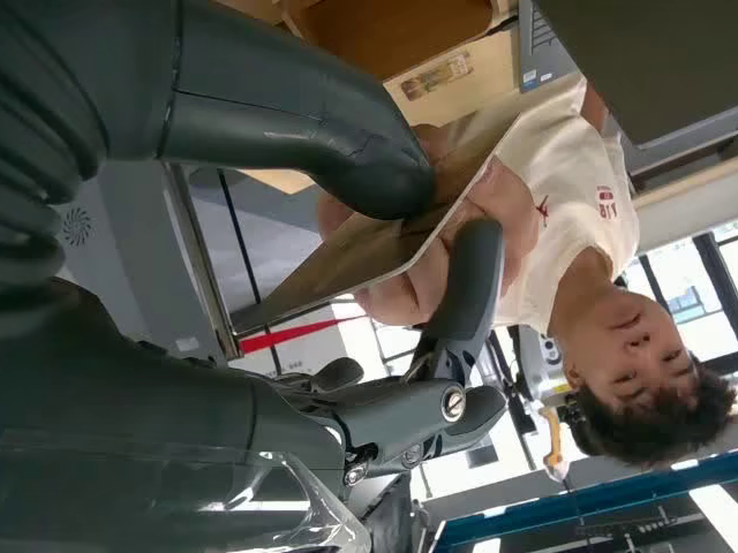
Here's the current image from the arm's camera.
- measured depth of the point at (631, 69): 31.9 cm
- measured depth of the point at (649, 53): 31.7 cm
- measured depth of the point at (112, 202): 119.8 cm
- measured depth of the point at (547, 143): 81.4 cm
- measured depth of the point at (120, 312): 115.9 cm
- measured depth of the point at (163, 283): 121.6 cm
